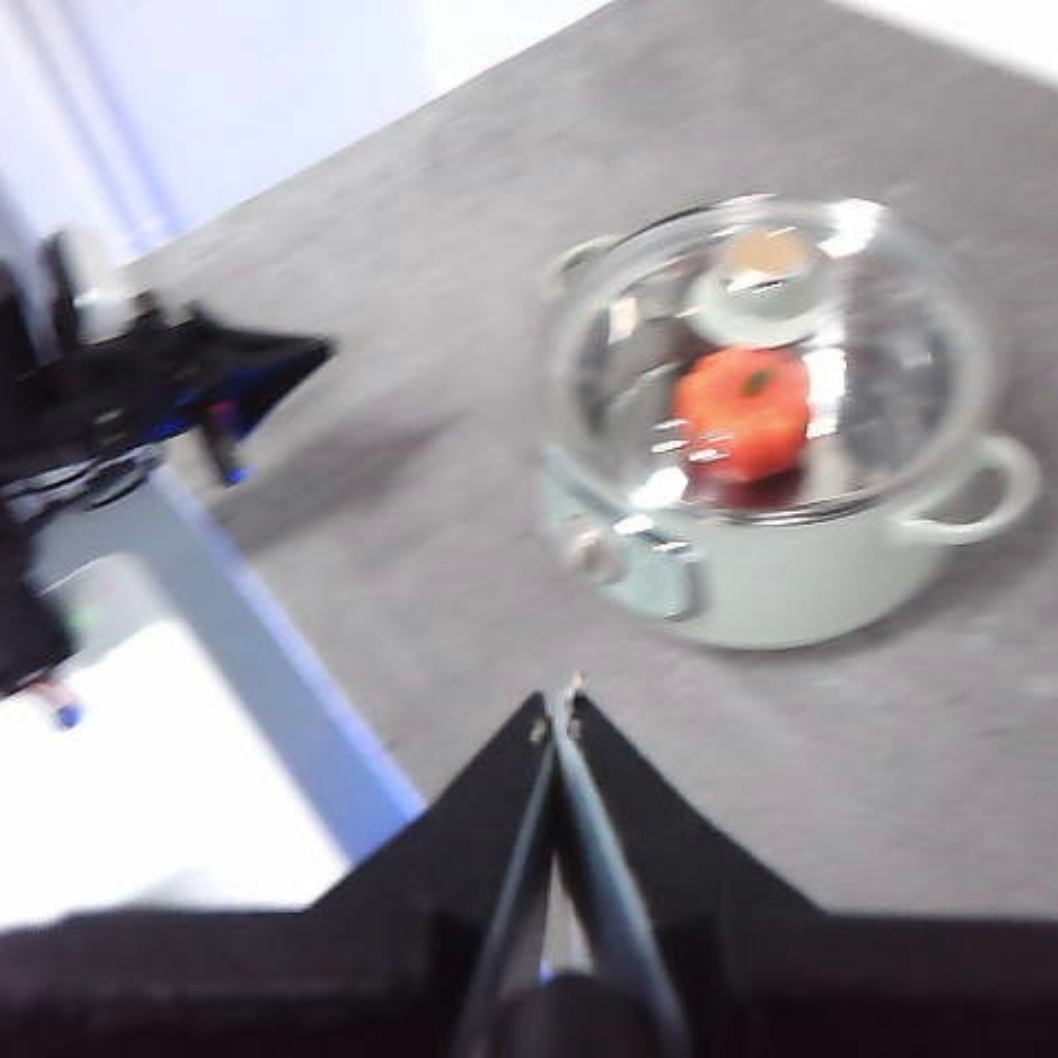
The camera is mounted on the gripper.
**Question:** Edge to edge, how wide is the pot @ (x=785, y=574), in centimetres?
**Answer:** approx. 24.7 cm

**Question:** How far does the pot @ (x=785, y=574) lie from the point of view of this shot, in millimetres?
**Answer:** approx. 488 mm

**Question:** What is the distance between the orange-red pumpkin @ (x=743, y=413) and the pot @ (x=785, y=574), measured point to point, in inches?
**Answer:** approx. 4.2 in

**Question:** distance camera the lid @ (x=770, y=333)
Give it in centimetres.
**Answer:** approx. 49.5 cm

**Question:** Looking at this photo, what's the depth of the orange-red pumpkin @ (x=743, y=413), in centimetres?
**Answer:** approx. 55.1 cm

